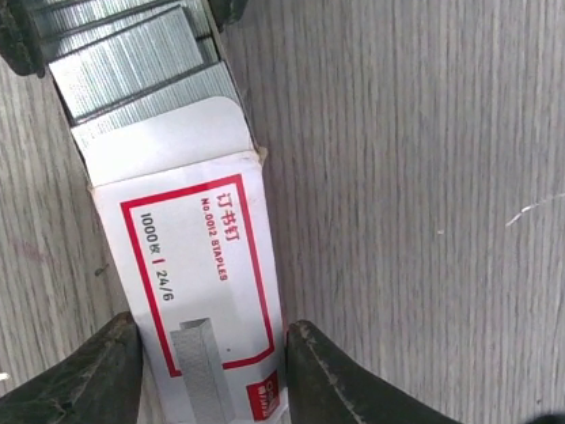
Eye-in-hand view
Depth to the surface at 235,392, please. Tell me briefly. The surface at 235,392 has a depth from the camera of 0.134 m.
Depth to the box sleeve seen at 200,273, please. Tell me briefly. The box sleeve seen at 200,273 has a depth from the camera of 0.124 m.
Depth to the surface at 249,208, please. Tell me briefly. The surface at 249,208 has a depth from the camera of 0.122 m.
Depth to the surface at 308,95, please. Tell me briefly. The surface at 308,95 has a depth from the camera of 0.143 m.
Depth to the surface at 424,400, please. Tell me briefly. The surface at 424,400 has a depth from the camera of 0.172 m.
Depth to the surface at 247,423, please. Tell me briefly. The surface at 247,423 has a depth from the camera of 0.137 m.
